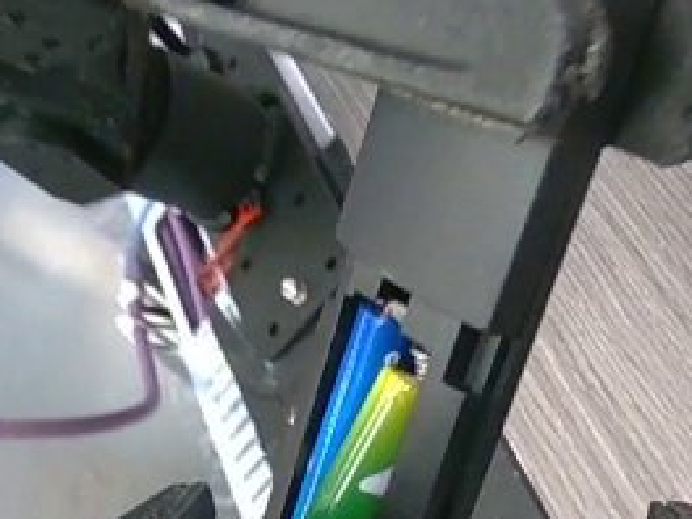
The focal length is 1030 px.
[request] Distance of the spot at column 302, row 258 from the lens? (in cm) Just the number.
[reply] 43.6
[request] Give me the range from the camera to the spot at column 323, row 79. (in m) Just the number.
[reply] 0.473
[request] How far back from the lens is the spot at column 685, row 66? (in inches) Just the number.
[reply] 4.8
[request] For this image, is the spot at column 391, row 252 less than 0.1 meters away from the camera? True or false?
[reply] False
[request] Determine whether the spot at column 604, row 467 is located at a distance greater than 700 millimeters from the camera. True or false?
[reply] False
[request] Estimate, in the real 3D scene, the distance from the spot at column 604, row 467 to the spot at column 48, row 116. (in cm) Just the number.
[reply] 22.6
